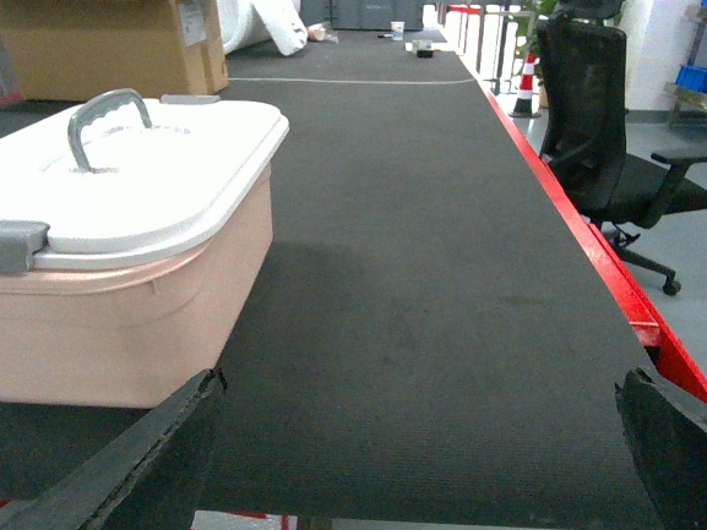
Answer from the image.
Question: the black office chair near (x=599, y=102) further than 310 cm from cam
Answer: no

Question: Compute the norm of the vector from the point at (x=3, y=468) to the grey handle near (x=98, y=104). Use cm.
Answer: 28.3 cm

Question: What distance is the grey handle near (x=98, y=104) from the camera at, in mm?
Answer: 401 mm

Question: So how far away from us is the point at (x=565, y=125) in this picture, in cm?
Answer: 172.5 cm

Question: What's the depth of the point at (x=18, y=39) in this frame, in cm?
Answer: 121.9 cm

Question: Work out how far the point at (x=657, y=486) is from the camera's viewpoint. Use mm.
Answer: 88 mm

